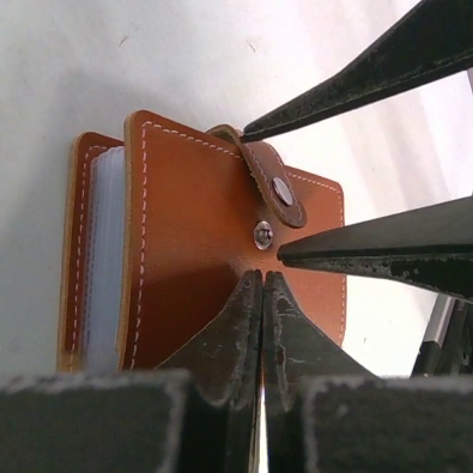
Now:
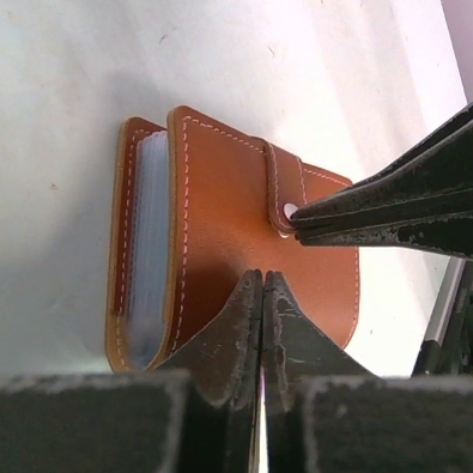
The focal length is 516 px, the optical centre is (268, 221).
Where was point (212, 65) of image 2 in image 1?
[182, 66]
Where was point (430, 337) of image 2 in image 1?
[429, 338]
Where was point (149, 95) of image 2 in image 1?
[106, 105]
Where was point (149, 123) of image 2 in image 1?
[106, 138]
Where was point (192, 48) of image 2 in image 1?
[158, 49]
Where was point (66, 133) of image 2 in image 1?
[5, 155]
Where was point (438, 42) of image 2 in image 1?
hidden
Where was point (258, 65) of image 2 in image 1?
[235, 63]
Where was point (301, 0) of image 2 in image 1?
out of view
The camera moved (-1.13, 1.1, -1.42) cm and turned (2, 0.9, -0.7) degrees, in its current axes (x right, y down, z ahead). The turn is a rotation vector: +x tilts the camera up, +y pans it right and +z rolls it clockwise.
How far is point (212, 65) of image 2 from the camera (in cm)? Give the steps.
In image 1: (182, 66)
Lens distortion: small
With the camera's turn undone = (182, 66) rotated by (-2, -0.9, 0.7) degrees = (176, 84)
Disparity in x = 176 - 212 = -36 px
Pixels from centre = 176 - 268 = -92 px
Depth = (focal length * move right - pixels from centre * move ahead) / disparity = (516 * (-1.13) - (-92) * (-1.42)) / (-36) = (-583.08 - 130.64) / (-36) = -713.72 / (-36) = 19.8 cm
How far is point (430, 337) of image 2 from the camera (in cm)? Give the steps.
In image 1: (429, 338)
Lens distortion: small
With the camera's turn undone = (429, 338) rotated by (-2, -0.9, 0.7) degrees = (420, 358)
Disparity in y = 358 - 337 = 21 px
Pixels from centre = 358 - 221 = 137 px
Depth = (focal length * move down - pixels from centre * move ahead) / disparity = (516 * 1.1 - 137 * (-1.42)) / 21 = (567.6 - (-194.54)) / 21 = 762.14 / 21 = 36.3 cm
